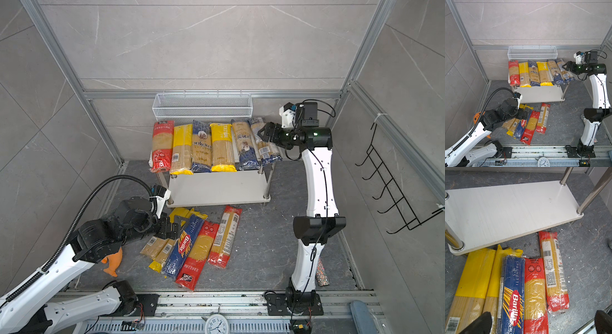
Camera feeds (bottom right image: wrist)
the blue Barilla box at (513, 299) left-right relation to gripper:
left
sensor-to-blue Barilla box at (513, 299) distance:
0.288 m
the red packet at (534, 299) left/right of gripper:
left
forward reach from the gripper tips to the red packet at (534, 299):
0.182 m
